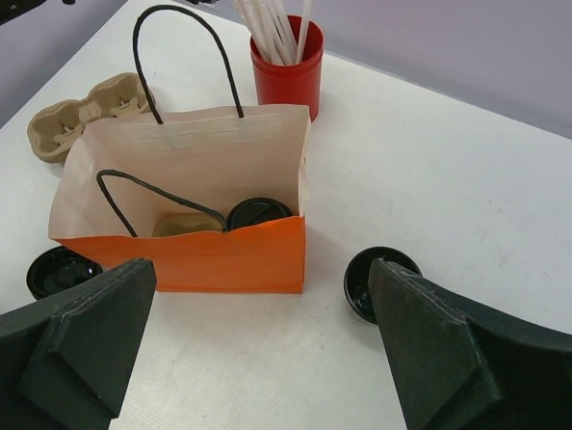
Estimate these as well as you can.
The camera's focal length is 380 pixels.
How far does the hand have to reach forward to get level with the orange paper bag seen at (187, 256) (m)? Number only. 0.10
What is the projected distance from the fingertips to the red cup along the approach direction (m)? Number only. 0.39
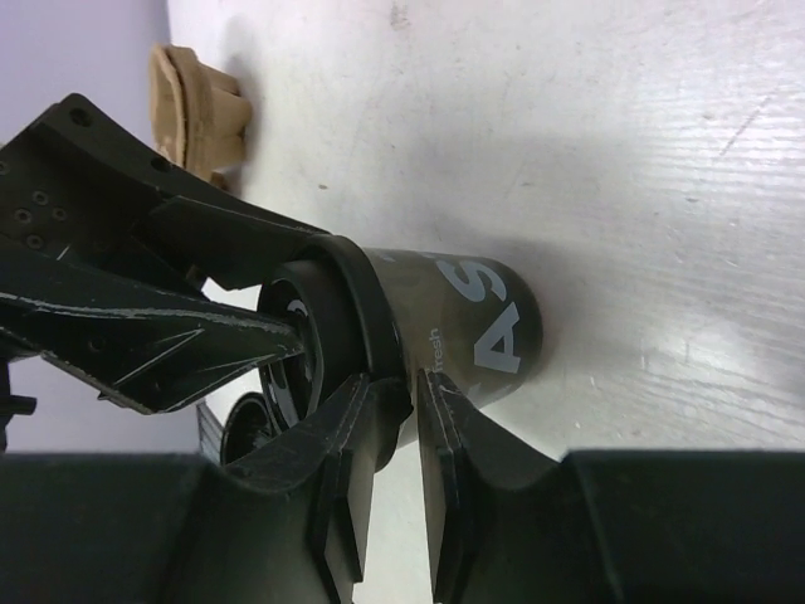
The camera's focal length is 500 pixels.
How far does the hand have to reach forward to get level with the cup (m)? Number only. 0.03
